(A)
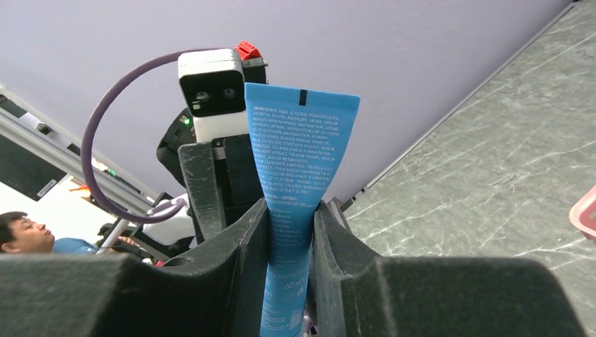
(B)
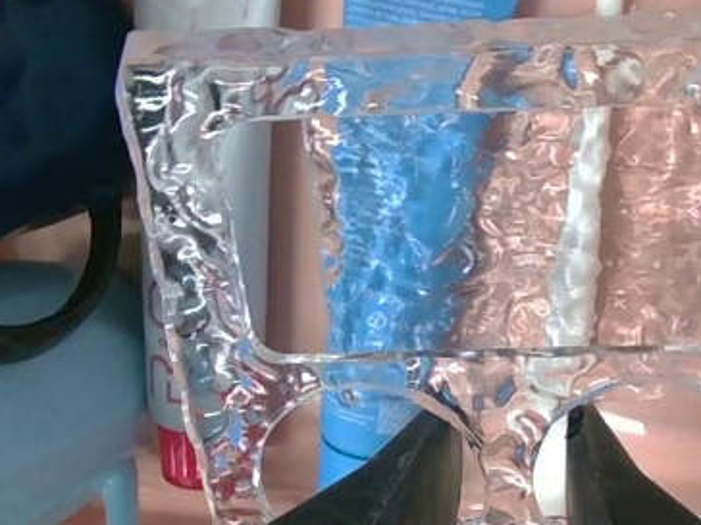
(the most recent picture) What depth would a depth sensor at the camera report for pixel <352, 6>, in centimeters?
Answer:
21
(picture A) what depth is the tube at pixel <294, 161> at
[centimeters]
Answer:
13
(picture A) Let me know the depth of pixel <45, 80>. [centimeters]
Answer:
60
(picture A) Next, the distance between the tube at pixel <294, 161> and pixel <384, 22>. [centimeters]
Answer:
61
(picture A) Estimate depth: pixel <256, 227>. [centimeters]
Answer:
11
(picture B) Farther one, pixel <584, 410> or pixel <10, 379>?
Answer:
pixel <10, 379>
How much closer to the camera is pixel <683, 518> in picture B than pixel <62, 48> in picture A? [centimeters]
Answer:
50
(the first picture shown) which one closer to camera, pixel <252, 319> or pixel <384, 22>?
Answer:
pixel <252, 319>
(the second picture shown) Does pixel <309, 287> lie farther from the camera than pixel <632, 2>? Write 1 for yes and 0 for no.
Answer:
1
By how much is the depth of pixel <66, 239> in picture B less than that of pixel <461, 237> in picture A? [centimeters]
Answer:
18
